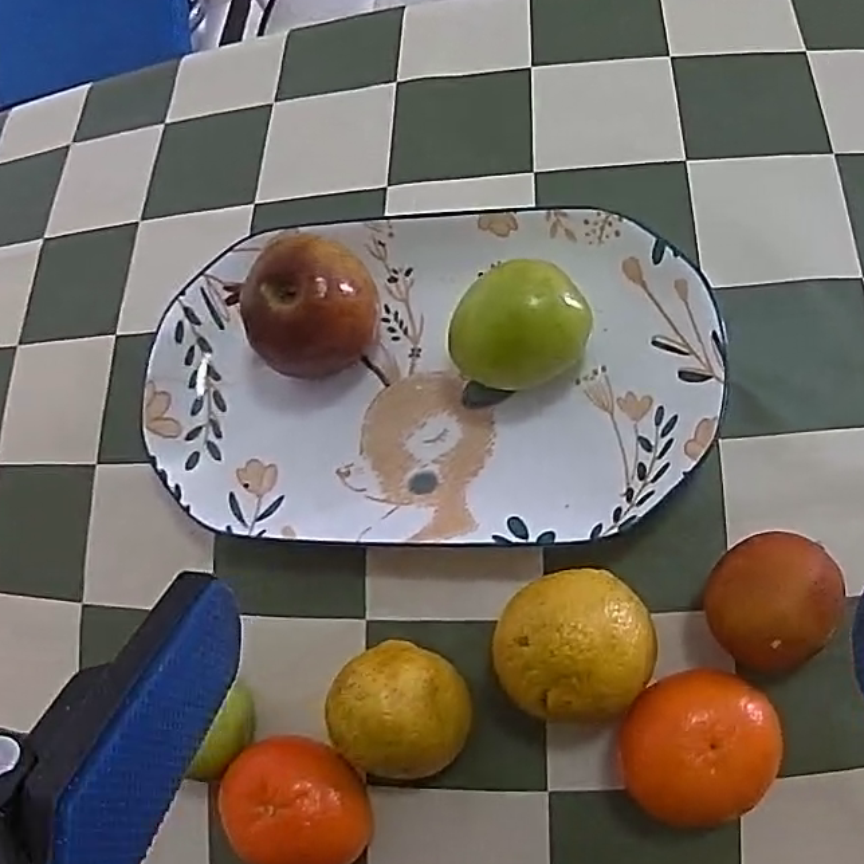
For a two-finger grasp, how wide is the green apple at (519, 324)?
6.1 centimetres
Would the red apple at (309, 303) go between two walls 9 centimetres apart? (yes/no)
yes
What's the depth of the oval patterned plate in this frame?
36.1 centimetres
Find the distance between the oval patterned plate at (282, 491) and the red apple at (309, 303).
8.9 centimetres
